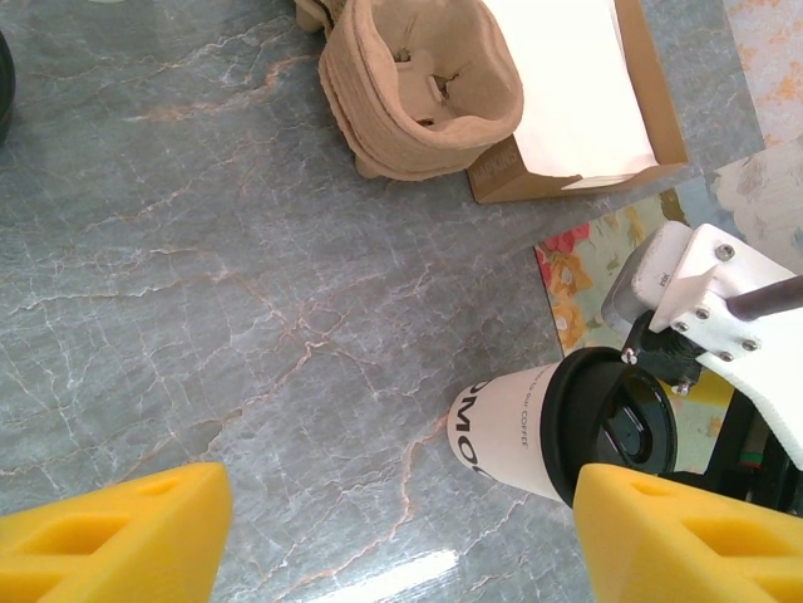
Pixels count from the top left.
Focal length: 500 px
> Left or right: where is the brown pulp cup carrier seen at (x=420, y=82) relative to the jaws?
Right, judging by the image.
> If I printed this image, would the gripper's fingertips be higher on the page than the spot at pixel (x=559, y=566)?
Yes.
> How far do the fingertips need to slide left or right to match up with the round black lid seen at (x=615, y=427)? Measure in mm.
Best guess: 105 mm right.
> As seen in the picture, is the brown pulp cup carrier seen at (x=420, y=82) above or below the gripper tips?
In the picture, the brown pulp cup carrier seen at (x=420, y=82) is above the gripper tips.
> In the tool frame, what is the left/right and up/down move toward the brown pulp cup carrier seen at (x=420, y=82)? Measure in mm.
Move the gripper 11 mm right and 62 mm up.
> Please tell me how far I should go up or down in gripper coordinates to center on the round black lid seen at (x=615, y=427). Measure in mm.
The up/down offset of the round black lid seen at (x=615, y=427) from the tool axis, in the gripper's own frame, is 88 mm down.
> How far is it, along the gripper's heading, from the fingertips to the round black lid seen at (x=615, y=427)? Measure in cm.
About 12.2 cm along the axis.
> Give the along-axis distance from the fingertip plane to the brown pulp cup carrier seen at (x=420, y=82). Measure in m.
Around 0.280 m forward.
